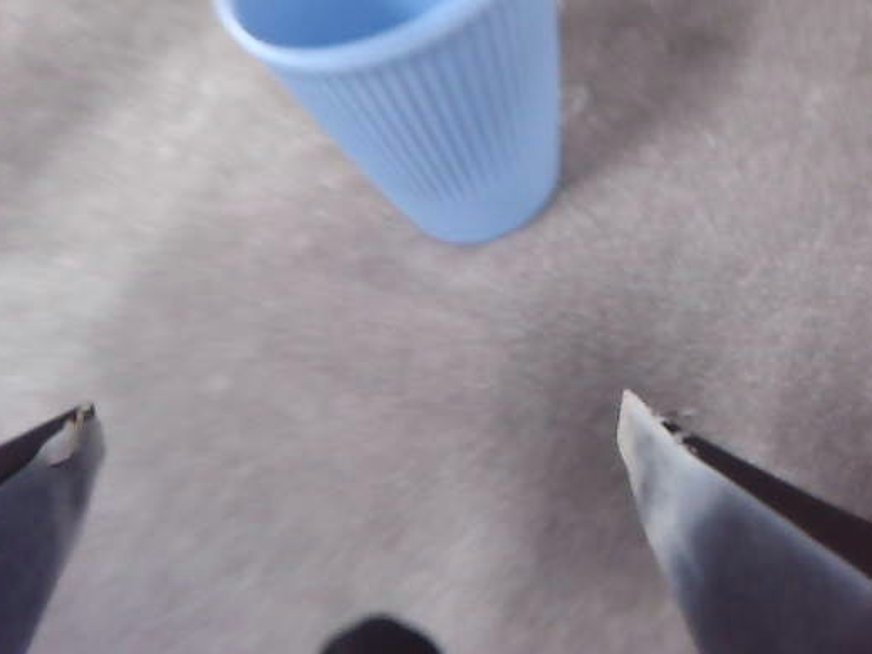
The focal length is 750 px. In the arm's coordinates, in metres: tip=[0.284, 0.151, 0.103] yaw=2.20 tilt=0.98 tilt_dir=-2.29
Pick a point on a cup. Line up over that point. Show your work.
Cup: at (394, 0)
Spot straight below the gripper: (472, 549)
Gap right in the picture: about 0.000 m
Gap up in the picture: about 0.148 m
Picture right, in the arm's axes = (cos(yaw), sin(yaw)) = (cos(2.20), sin(2.20)) = (-0.589, 0.808)
Picture up, in the arm's axes = (-sin(yaw), cos(yaw)) = (-0.808, -0.589)
Move = gap right * picture right + gap up * picture up = 0.000 * (-0.589, 0.808) + 0.148 * (-0.808, -0.589) = (-0.120, -0.087) m
Goal = tip + move = (0.284, 0.151) + (-0.120, -0.087) = (0.164, 0.064) m
Length of the move = sqrt((-0.120)^2 + (-0.087)^2) = 0.148 m
Lined up before moving (within 0.02 m)? 0.148 >= 0.02, so no
